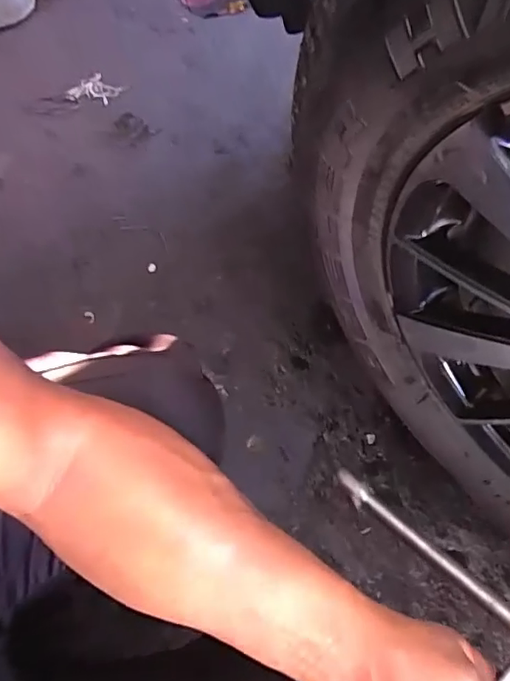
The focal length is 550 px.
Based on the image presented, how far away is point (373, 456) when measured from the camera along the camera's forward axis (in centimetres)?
81.3

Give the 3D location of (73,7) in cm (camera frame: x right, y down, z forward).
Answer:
(-40.0, -73.9, 122.7)

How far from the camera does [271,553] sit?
348mm

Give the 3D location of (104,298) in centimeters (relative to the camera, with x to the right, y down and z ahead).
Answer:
(-25.6, -7.3, 95.6)

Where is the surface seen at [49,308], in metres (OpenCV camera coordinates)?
(-0.345, -0.056, 0.946)

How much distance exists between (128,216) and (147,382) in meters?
0.634

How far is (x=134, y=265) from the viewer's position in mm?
978

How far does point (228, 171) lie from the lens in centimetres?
102.6

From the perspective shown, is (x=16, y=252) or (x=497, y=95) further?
(x=16, y=252)

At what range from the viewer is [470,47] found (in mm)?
257

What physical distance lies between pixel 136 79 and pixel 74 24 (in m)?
0.218

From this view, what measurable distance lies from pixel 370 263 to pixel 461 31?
0.252 meters

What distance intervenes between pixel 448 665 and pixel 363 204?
31.9 centimetres

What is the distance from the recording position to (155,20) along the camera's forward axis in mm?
1225

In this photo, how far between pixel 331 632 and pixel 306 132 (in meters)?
0.350

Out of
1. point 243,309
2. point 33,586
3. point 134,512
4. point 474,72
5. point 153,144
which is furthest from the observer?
point 153,144

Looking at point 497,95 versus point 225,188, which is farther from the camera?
point 225,188

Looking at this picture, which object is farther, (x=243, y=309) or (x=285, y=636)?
(x=243, y=309)

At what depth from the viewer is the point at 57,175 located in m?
1.074

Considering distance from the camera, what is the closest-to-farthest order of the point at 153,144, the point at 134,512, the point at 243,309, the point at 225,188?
the point at 134,512 → the point at 243,309 → the point at 225,188 → the point at 153,144

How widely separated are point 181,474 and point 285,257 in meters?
0.611

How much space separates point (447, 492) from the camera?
78.6 centimetres

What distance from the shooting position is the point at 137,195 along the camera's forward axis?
39.95 inches
